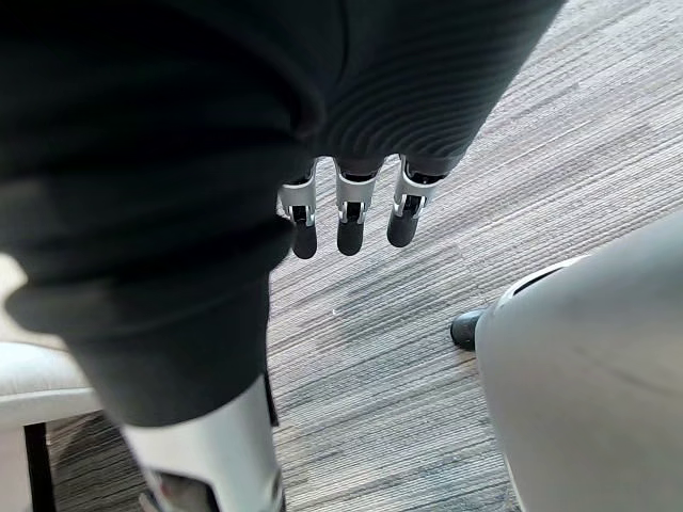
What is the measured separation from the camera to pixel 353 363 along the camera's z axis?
583mm

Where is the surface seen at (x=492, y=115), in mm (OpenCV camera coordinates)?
(277, -268, 564)

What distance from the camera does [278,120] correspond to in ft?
0.17

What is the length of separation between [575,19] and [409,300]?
0.56m

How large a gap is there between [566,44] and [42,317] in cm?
76.7

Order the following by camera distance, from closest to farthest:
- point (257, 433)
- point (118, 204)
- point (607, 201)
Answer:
point (118, 204)
point (257, 433)
point (607, 201)

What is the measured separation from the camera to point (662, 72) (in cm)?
48.8

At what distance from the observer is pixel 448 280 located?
1.795 feet

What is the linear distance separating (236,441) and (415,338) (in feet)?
1.70

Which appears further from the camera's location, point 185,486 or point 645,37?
point 645,37

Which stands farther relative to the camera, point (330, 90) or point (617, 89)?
point (617, 89)

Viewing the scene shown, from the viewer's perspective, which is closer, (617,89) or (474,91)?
(474,91)

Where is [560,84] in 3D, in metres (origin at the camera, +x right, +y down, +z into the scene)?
(0.378, -0.308, 0.535)

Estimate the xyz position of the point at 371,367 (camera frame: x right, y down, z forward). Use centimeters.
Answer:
(6.7, 17.4, 57.0)

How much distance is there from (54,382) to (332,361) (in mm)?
394

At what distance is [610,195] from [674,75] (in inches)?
8.61

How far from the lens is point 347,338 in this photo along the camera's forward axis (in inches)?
23.37

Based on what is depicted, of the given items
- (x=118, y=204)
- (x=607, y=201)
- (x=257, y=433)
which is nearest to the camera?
(x=118, y=204)

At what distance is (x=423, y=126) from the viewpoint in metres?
0.07

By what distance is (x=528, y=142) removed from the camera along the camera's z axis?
53.8cm

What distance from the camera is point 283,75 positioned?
4.6 cm

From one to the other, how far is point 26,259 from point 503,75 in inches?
3.33

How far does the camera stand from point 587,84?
0.52 meters
